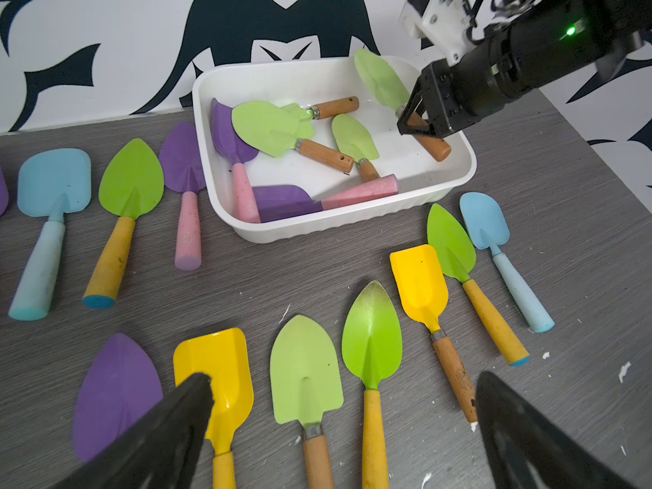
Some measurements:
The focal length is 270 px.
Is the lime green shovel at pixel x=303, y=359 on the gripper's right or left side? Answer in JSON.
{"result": "left"}
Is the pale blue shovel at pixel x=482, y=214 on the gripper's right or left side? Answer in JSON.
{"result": "right"}
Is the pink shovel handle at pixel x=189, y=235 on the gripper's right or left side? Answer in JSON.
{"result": "left"}
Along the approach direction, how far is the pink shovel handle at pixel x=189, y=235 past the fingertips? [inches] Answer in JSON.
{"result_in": 8.4}
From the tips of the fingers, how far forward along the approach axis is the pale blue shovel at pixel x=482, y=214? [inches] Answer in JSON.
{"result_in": 13.0}
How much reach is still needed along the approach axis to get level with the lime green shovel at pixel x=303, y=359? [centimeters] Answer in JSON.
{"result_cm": 14.7}
